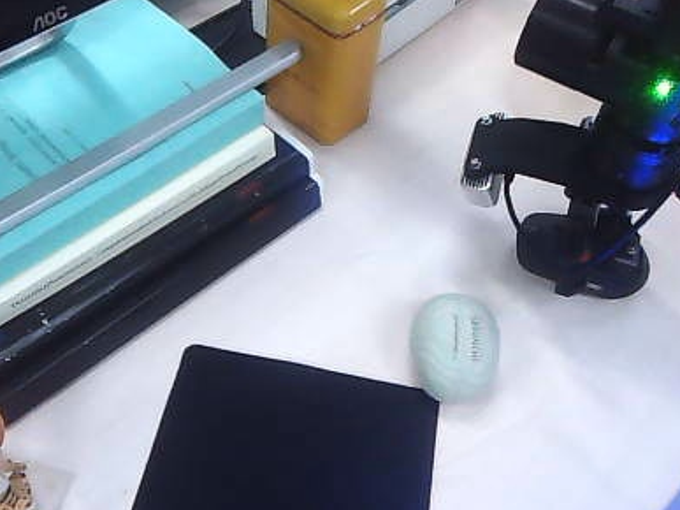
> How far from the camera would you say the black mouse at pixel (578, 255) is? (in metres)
0.566 metres.
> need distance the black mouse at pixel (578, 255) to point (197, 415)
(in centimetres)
28.4 centimetres.
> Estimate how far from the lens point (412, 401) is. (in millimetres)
549 millimetres.
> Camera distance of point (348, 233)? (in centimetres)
63.5 centimetres.
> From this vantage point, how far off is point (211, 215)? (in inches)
22.6 inches.
